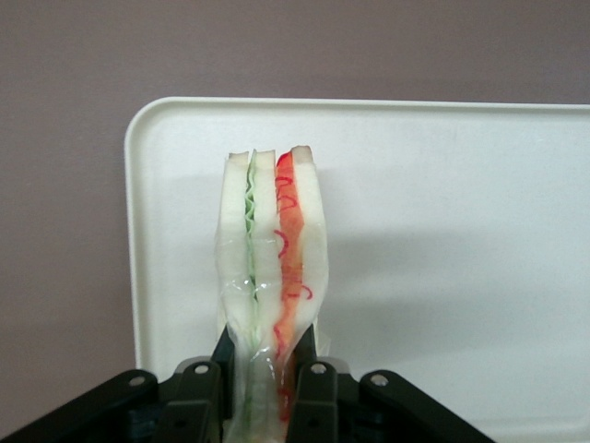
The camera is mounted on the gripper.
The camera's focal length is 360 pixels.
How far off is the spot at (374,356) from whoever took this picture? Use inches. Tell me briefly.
Approximately 11.0 inches.
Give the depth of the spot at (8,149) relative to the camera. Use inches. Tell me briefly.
9.7 inches, roughly.
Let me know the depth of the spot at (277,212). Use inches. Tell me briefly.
6.6 inches.
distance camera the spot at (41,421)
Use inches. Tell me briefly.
Somewhere near 3.6 inches.
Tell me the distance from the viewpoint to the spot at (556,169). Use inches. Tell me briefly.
About 10.8 inches from the camera.
